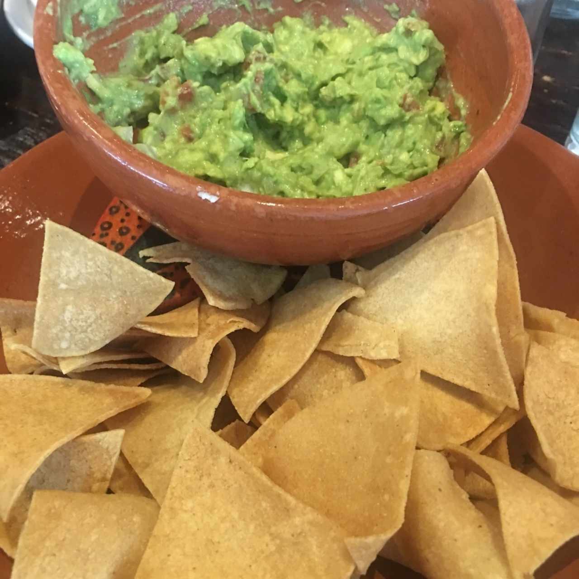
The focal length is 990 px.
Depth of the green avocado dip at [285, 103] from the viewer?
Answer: Looks like 31.8 centimeters.
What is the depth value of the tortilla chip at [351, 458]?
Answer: Estimated at 29.2 centimeters.
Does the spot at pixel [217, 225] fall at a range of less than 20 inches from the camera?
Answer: yes
